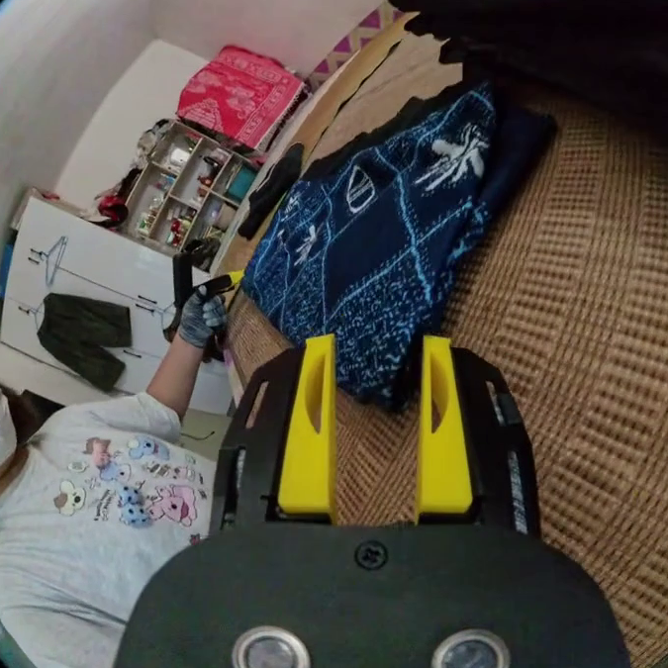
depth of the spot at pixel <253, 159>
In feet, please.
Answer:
8.1 feet
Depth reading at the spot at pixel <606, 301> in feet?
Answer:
0.3 feet
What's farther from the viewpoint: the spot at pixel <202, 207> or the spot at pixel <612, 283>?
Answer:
The spot at pixel <202, 207>
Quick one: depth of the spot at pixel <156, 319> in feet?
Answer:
7.7 feet
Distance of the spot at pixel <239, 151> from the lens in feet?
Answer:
7.9 feet
